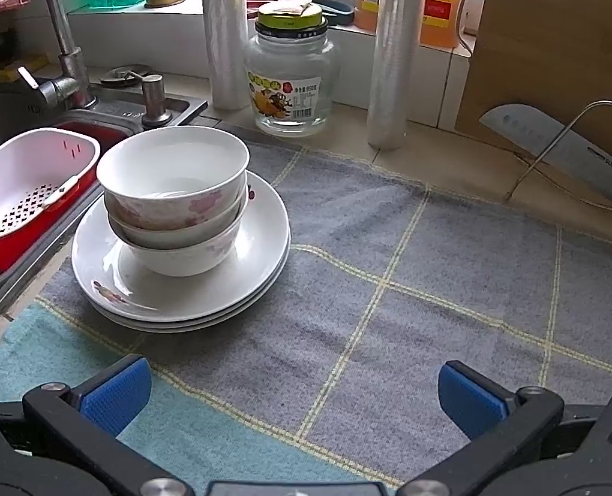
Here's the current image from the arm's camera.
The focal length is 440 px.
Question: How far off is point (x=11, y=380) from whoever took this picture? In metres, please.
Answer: ~0.290 m

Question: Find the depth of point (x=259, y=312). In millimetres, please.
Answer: ~339 mm

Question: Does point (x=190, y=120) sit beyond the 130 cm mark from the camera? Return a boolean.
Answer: False

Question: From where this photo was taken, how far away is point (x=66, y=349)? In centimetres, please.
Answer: ~31.6 cm

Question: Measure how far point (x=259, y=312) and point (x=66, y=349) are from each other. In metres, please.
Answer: ~0.161 m

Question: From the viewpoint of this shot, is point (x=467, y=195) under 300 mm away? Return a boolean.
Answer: False

